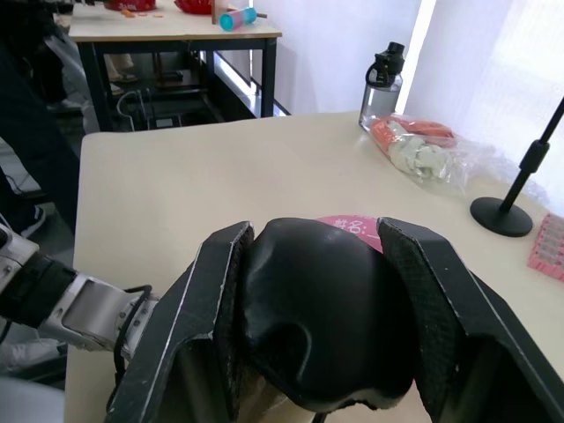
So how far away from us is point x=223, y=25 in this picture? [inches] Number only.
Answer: 59.8
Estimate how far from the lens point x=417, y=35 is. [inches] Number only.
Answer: 37.3
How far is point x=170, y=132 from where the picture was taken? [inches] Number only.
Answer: 32.1
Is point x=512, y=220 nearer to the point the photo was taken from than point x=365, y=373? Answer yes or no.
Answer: no
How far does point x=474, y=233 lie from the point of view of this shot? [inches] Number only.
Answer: 23.4
